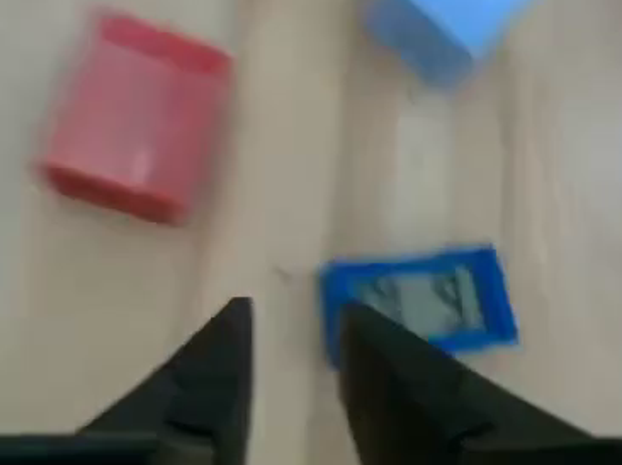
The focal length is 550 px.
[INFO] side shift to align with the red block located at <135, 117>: 4 cm to the left.
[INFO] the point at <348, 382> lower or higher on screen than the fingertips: Lower.
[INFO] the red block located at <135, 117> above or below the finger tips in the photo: Above.
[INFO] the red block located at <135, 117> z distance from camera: 17 cm.
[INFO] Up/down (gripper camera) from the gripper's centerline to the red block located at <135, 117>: Up.
